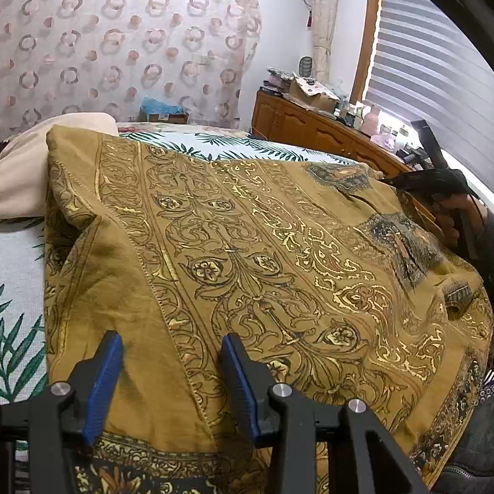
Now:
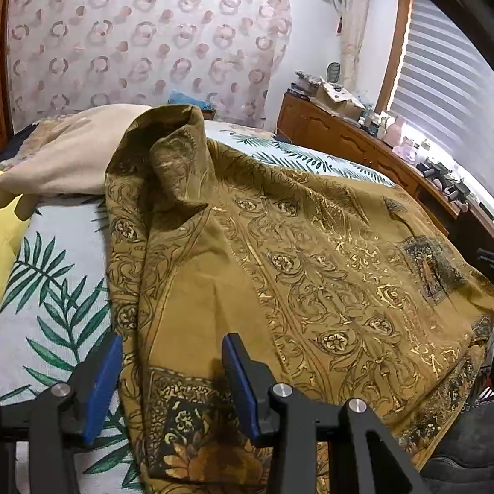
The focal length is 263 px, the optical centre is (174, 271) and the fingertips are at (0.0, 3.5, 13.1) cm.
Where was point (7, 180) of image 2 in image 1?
out of view
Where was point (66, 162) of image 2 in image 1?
[7, 183]
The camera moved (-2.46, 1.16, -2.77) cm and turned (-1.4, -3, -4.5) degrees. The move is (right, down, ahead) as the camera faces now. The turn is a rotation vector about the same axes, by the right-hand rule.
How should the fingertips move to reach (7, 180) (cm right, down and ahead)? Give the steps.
Match in image 1: out of view, so can't triangulate
Estimated depth ≈ 19.2 cm
Right of the camera ≈ -15.1 cm
Down from the camera ≈ -8.2 cm
Offset = (right, down, depth) - fingertips = (-15.1, -8.2, 19.2) - (0.0, 3.5, 13.1) = (-15.1, -11.7, 6.1) cm
Would the fingertips close on that exact spot? no
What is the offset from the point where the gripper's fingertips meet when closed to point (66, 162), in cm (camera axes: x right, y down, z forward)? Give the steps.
Match in image 1: (7, 183)
Lens distortion: too large to triangulate
Estimated depth ≈ 20.6 cm
Right of the camera ≈ -9.7 cm
Down from the camera ≈ -9.8 cm
Offset = (right, down, depth) - fingertips = (-9.7, -9.8, 20.6) - (0.0, 3.5, 13.1) = (-9.7, -13.3, 7.5) cm
Would the fingertips close on that exact spot? no
